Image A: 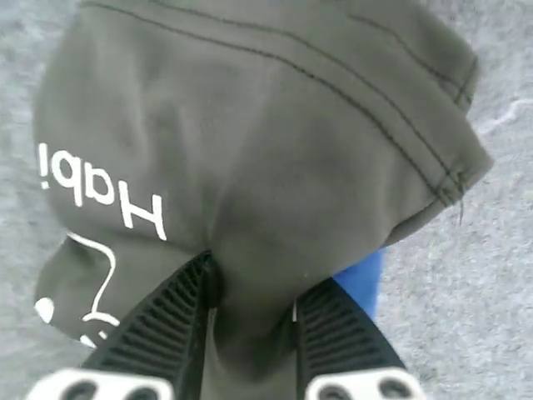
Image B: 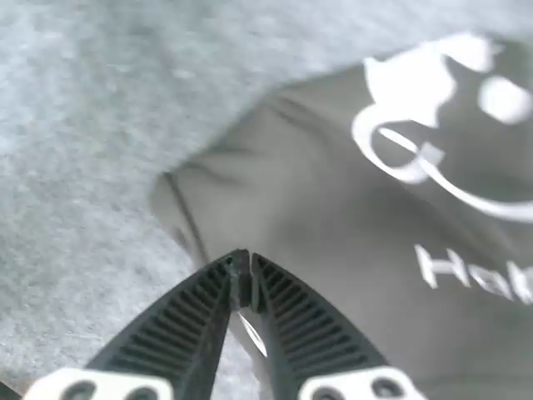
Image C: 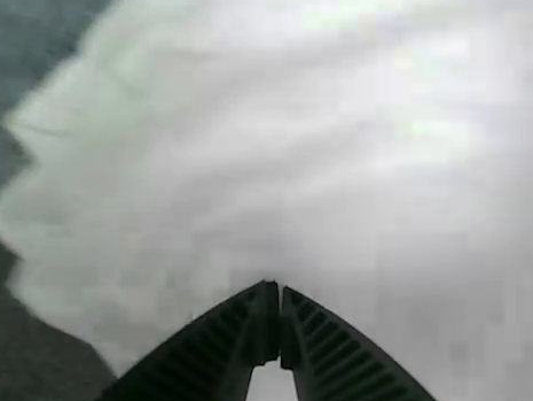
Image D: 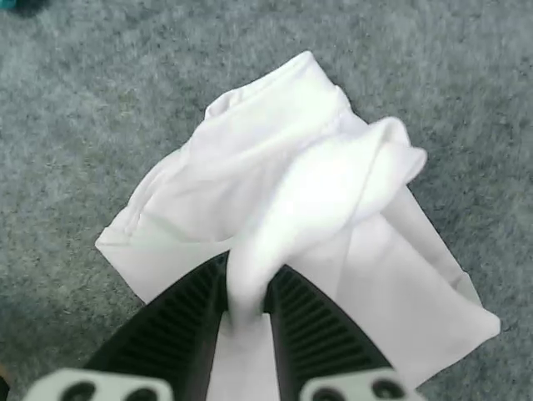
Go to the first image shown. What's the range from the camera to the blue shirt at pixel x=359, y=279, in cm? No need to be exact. Around 19 cm.
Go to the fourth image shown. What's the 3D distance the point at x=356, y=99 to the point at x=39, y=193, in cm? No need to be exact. The distance is about 15 cm.
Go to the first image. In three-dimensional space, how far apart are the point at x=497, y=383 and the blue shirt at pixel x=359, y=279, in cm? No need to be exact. Somewhere around 17 cm.
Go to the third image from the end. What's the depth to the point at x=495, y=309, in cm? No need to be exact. Looks like 20 cm.
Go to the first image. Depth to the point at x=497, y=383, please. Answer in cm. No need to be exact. 27 cm or so.
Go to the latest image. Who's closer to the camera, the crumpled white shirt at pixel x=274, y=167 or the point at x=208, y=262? The closer one is the point at x=208, y=262.
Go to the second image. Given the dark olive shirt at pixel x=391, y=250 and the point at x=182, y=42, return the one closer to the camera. The point at x=182, y=42.
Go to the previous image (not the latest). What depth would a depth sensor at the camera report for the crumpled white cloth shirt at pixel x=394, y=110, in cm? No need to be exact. Close to 12 cm.
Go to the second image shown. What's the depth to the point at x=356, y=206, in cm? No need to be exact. Looks like 17 cm.
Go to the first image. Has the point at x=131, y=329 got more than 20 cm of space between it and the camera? nope
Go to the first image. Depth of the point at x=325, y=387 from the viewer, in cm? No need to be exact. That's 7 cm.
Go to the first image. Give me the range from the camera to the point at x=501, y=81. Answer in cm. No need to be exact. About 21 cm from the camera.
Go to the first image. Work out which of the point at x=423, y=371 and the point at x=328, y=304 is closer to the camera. That would be the point at x=328, y=304.
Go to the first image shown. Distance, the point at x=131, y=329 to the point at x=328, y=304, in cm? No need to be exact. I'd say 5 cm.
